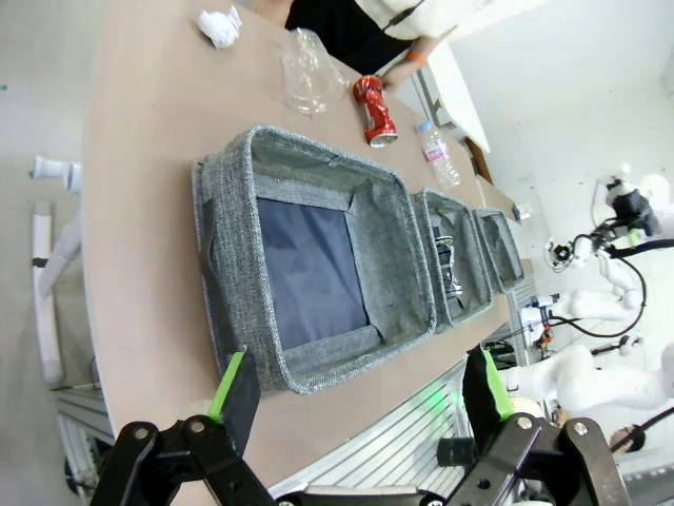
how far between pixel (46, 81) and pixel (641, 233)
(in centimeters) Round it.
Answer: ~171 cm
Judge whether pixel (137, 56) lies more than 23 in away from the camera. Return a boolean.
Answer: false
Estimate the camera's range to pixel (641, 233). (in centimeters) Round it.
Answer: ~59 cm
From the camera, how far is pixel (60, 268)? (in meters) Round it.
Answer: ~0.71 m
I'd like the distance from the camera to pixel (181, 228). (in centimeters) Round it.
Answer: ~32 cm
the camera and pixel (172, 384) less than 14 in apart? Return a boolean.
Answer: true
